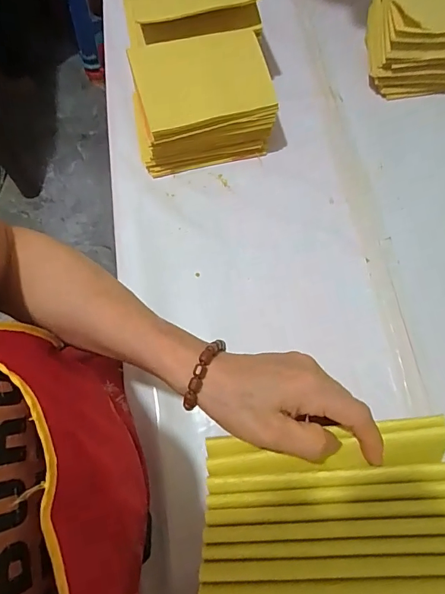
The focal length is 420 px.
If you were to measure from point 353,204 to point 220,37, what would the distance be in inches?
10.57

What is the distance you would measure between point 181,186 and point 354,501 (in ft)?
1.367

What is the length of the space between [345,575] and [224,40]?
0.560 meters

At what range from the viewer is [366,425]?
261 millimetres

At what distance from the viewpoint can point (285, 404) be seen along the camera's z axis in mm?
257

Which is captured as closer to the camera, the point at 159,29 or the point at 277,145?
the point at 159,29

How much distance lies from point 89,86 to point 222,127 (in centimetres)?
168.5

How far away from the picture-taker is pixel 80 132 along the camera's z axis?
1.693 m

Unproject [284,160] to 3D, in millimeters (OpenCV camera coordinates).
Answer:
(84, -187, 567)

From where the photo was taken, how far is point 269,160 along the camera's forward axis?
56.8 cm

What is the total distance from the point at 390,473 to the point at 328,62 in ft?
2.029

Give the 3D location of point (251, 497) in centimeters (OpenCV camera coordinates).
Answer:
(1.8, 12.8, 27.1)

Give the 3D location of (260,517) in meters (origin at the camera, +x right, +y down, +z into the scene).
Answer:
(0.024, 0.138, 0.266)

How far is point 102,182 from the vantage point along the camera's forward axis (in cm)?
170.0

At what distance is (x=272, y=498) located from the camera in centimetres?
27.0

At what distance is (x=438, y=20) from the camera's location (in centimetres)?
60.6

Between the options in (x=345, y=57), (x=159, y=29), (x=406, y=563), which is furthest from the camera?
(x=345, y=57)

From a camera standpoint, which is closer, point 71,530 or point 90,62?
point 71,530

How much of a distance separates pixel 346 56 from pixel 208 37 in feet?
0.828

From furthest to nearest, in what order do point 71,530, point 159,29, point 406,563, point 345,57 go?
point 345,57, point 159,29, point 406,563, point 71,530

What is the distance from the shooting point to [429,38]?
1.760 feet

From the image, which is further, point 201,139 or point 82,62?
point 82,62

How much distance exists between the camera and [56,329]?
315mm
